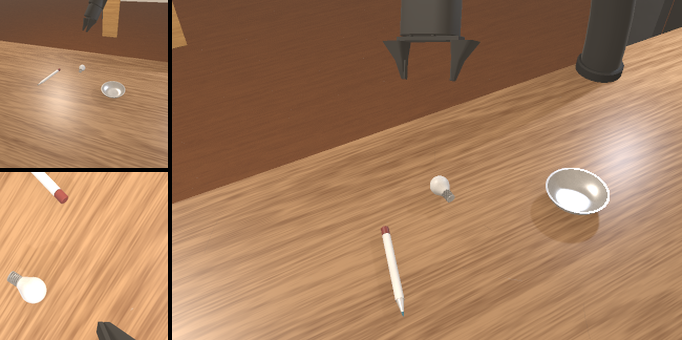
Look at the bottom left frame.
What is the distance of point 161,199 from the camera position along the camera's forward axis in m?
0.309

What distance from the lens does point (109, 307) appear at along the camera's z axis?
0.952 feet

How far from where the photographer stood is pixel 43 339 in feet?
0.945

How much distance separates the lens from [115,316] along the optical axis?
11.34 inches

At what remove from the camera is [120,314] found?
0.945ft

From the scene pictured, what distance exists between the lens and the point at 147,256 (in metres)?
0.298
